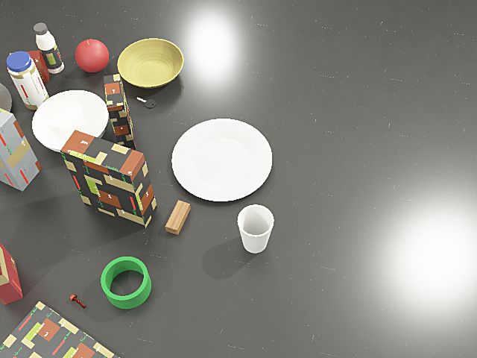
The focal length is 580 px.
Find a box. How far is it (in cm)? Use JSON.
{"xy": [110, 177], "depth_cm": 112.4}
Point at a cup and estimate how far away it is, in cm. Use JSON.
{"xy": [255, 225], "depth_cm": 122.8}
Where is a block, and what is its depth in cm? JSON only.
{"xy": [177, 217], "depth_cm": 124.8}
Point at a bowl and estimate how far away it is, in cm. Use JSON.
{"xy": [69, 118], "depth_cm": 141.9}
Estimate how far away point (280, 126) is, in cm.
140.7
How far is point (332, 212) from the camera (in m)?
1.276
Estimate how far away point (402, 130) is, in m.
1.397
